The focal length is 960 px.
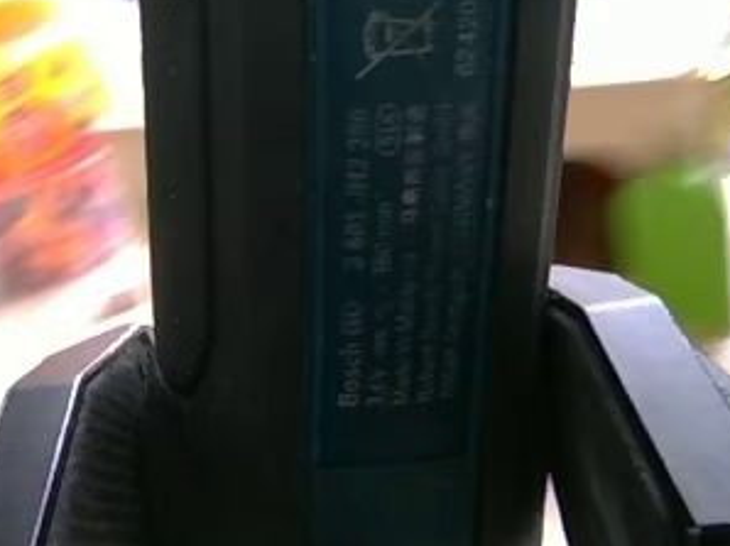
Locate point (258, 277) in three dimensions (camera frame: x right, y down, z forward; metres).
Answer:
(-0.008, 0.000, 0.069)

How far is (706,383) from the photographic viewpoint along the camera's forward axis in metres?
0.070

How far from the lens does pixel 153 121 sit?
7.1 cm

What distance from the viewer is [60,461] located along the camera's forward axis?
6.7 cm

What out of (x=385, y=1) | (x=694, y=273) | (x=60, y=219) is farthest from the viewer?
(x=60, y=219)

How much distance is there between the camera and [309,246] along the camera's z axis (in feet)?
0.224

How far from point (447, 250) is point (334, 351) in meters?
0.011

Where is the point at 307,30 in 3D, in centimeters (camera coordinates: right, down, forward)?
(-0.4, -1.6, 6.4)

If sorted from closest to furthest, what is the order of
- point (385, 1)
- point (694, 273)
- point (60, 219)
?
1. point (385, 1)
2. point (694, 273)
3. point (60, 219)

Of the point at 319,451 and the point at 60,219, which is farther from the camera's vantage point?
the point at 60,219

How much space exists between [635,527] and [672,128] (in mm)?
272

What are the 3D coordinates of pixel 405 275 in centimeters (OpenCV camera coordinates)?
(0.3, 0.0, 7.0)

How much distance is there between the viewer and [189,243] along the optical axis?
7.1 centimetres

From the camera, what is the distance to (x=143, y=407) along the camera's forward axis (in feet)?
0.270

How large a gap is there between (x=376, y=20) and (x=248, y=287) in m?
0.021

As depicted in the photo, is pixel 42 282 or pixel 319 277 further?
pixel 42 282

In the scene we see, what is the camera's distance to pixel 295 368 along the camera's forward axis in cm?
7.1

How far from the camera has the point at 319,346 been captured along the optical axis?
7.1cm

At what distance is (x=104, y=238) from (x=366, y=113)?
19.93 inches

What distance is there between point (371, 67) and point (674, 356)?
31mm

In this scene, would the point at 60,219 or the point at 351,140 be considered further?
the point at 60,219

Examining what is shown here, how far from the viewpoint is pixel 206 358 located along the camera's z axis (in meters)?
0.073
